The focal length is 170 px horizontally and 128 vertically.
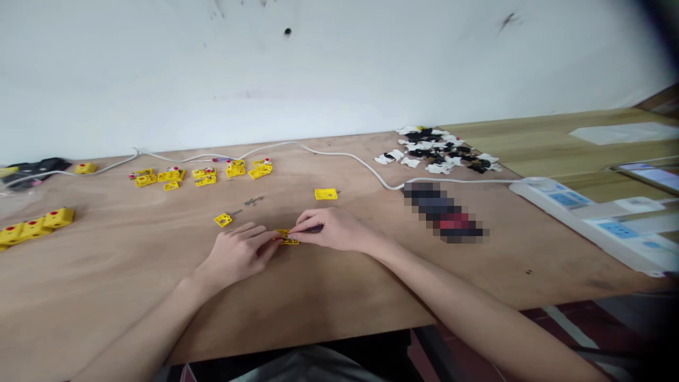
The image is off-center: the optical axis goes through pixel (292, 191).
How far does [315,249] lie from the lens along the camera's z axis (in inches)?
12.20

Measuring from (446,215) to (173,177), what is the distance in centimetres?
63.5

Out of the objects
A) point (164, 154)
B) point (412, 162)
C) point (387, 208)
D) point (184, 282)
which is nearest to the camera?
point (184, 282)

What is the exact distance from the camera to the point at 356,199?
0.383 metres

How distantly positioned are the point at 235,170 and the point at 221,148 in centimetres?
16.5

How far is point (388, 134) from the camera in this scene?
1.858 feet

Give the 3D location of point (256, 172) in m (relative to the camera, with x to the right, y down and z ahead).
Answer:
(-0.096, -0.068, 0.446)

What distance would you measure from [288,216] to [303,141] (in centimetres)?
35.2

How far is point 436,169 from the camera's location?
1.431 ft

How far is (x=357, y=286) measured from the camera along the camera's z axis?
0.265 metres

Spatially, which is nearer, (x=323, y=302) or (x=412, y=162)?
(x=323, y=302)

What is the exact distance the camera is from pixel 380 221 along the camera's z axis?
0.351m

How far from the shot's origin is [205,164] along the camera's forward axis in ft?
1.615

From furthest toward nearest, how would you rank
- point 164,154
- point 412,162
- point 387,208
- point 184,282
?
point 164,154 > point 412,162 > point 387,208 > point 184,282

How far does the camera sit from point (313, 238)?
0.269 meters

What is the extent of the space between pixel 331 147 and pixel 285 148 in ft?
0.476

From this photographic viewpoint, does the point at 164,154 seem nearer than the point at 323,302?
No

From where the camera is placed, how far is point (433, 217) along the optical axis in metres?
0.325

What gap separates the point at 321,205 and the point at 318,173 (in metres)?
0.127

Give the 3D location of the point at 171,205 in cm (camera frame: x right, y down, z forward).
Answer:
(-28.9, 4.3, 39.8)

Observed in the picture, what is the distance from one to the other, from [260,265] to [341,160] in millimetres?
397

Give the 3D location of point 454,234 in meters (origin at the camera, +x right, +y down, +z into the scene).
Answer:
(0.294, 0.104, 0.306)
